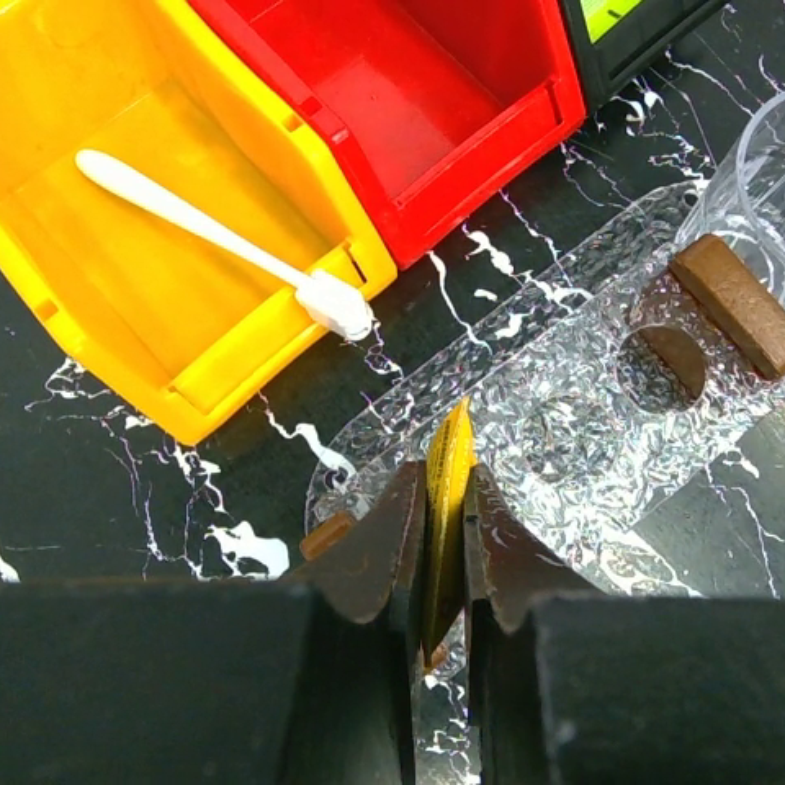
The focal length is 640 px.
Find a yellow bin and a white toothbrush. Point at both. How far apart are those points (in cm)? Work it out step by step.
Yellow bin: at (179, 322), depth ≈ 30.4 cm
White toothbrush: at (331, 301), depth ≈ 25.2 cm
Offset across the image ≈ 8.3 cm
Depth offset = 30.4 − 25.2 = 5.2 cm
Total distance = √(offset across the image² + depth offset²) = √(8.3² + 5.2²) = 9.8 cm
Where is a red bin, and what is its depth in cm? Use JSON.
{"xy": [434, 98], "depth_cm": 33.7}
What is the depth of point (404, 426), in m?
0.301
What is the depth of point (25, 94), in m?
0.287
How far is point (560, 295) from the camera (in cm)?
31.8
